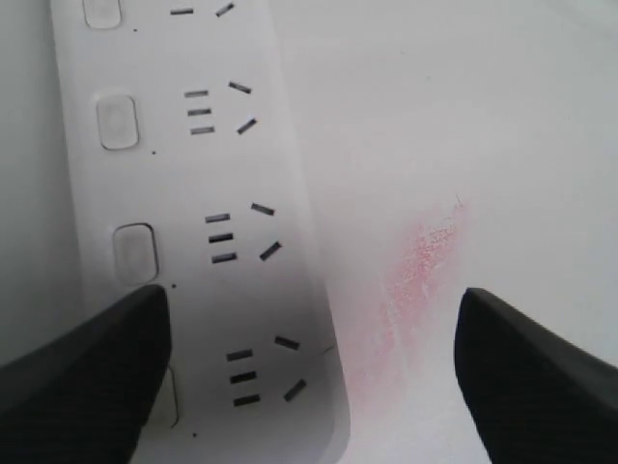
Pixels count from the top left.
Depth to the spot at pixel (586, 17), please. Answer: 21.5 cm
From this vantage point, how far off is the spot at pixel (180, 286)? Answer: 14.0 cm
What's the camera-distance offset of the spot at pixel (391, 148) beyond the spot at pixel (272, 278)? Answer: 4.1 cm
Is it the spot at pixel (129, 338) or the spot at pixel (396, 133) that's closer to the camera? Answer: the spot at pixel (129, 338)
